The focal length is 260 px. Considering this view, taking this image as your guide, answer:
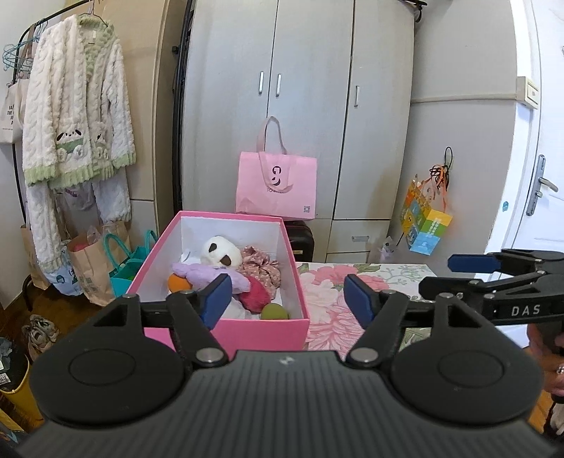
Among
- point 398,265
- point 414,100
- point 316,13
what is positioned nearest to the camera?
point 398,265

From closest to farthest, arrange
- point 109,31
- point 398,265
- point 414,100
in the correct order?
point 398,265
point 109,31
point 414,100

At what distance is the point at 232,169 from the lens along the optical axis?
3.585 feet

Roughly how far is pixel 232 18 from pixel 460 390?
1.216m

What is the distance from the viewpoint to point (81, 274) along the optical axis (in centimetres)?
85.7

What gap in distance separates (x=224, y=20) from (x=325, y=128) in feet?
2.158

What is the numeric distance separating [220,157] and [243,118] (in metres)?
0.188

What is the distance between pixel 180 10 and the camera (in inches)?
38.89

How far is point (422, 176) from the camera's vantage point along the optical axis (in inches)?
41.13

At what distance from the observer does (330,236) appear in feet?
4.275

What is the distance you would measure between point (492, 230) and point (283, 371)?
904mm

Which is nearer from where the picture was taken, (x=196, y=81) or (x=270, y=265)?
(x=270, y=265)

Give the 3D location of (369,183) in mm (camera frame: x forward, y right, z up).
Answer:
(1233, 410, 170)

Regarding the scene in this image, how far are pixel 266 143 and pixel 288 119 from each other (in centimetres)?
14.0

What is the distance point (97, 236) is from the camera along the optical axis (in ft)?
3.162

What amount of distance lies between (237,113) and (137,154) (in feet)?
1.720

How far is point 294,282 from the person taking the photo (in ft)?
1.128

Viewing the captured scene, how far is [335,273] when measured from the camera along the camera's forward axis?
0.547 m

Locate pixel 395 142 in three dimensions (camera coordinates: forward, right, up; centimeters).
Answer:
(117.8, 54.1, 37.1)

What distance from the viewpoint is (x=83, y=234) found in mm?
951

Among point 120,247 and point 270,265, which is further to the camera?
point 120,247

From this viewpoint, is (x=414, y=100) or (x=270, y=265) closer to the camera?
(x=270, y=265)

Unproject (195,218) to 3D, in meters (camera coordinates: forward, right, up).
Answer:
(0.491, -0.173, -0.001)
